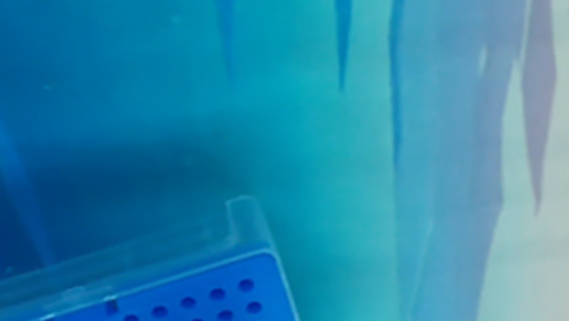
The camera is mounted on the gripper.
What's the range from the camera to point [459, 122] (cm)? Along the camera's viewing axis, point [459, 122] is 29.3 cm out.
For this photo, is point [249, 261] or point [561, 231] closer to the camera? Measured from the camera, the closer of point [249, 261] and point [561, 231] is point [249, 261].
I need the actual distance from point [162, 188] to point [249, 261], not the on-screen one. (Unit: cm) The vector from point [162, 188] to point [249, 261] has a length of 4.1 cm.
